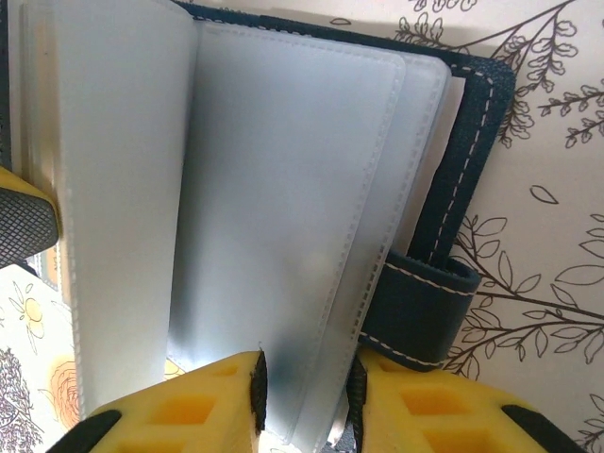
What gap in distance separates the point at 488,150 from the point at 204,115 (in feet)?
0.216

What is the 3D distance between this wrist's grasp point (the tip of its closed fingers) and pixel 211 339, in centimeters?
2.9

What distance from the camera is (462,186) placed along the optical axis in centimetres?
7.4

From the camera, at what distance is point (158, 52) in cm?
8.0

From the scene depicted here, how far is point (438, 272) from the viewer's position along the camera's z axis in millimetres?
70

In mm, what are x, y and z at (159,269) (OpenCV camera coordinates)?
(-40, 12, 100)

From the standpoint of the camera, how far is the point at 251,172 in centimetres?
8.7

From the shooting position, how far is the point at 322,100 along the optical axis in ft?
0.251

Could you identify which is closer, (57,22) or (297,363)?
(57,22)

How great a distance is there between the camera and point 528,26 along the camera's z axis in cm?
7.1

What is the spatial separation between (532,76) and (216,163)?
71 millimetres

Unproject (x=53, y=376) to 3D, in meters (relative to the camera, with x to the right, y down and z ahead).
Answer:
(-0.105, 0.063, 0.153)

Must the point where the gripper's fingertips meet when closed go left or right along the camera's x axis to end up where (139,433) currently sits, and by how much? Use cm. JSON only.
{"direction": "left", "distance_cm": 2.7}

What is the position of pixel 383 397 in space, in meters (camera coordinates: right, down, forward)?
(0.014, 0.031, 0.066)

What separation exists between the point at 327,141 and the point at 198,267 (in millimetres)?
50

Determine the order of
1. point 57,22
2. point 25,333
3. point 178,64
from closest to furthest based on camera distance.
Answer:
point 57,22, point 178,64, point 25,333

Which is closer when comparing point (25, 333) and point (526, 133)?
point (526, 133)

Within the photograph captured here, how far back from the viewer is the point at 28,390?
0.530 ft

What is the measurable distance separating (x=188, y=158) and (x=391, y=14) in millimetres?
59

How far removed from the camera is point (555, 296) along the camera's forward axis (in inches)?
2.99

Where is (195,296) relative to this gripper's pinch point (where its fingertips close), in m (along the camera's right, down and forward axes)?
(-0.031, -0.016, 0.009)

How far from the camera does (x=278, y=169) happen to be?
0.273 ft

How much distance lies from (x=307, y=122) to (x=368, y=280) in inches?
1.41

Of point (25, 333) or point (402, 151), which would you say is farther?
point (25, 333)

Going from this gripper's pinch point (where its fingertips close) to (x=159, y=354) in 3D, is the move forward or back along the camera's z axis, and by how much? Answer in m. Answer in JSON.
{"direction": "forward", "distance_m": 0.018}

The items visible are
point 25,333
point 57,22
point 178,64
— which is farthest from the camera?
point 25,333

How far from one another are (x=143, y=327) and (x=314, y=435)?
0.054m
